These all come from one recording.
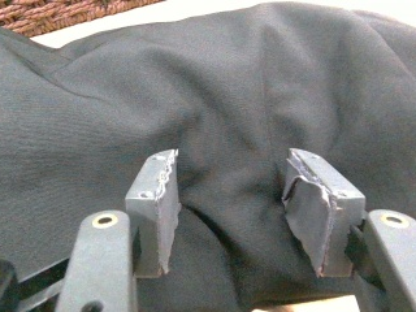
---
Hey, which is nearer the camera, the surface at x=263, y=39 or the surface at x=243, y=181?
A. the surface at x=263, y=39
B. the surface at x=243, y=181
B

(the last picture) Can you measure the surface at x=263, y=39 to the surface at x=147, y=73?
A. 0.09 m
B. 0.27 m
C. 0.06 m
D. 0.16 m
C

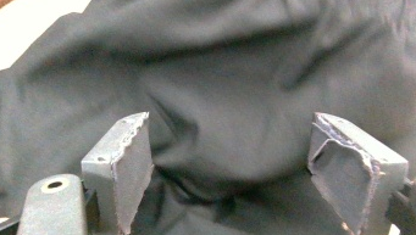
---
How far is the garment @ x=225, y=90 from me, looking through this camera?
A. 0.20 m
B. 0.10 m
B

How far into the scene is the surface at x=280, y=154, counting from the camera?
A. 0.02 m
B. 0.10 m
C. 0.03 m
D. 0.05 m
B

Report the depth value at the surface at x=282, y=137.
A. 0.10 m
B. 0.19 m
A

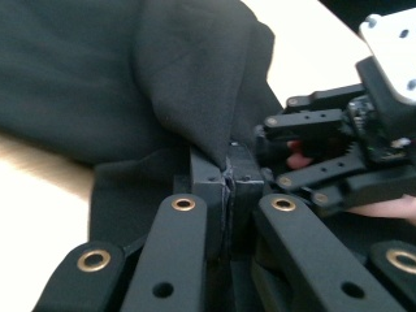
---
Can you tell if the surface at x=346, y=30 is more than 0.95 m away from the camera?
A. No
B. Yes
A

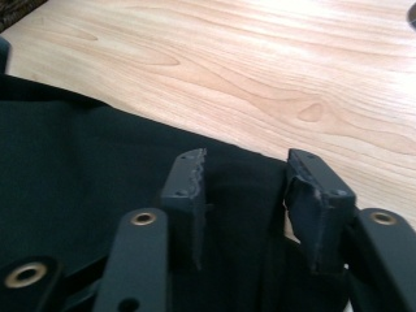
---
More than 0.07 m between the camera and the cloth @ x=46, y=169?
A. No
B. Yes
B

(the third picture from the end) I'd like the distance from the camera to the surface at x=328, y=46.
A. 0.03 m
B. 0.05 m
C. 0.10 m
C

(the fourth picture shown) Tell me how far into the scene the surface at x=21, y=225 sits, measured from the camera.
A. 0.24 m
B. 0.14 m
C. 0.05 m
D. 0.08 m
B

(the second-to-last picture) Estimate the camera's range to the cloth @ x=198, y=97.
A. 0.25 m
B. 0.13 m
B

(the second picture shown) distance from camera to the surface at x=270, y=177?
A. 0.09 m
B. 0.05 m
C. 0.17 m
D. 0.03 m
A

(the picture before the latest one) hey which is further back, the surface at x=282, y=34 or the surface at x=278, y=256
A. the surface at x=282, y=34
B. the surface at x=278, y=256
A

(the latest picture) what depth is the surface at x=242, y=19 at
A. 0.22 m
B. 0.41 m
A

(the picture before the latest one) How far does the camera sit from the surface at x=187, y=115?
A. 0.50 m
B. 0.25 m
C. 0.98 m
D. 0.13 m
D

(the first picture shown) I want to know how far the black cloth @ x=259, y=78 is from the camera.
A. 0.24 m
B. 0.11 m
B

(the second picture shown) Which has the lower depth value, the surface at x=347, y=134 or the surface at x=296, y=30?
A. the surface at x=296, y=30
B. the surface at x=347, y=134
B

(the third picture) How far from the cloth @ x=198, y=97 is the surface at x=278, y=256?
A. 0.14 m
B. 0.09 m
B

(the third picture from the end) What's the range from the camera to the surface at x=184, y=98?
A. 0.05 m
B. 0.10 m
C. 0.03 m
B

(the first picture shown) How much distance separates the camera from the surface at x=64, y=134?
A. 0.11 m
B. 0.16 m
A

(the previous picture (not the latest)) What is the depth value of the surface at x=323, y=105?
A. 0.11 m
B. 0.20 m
B

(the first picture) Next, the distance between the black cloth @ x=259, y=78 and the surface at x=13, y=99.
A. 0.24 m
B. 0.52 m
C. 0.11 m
C

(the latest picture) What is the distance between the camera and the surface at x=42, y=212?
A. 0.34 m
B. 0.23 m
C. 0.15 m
C

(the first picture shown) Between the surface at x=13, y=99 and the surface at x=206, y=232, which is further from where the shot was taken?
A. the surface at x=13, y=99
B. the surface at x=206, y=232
A

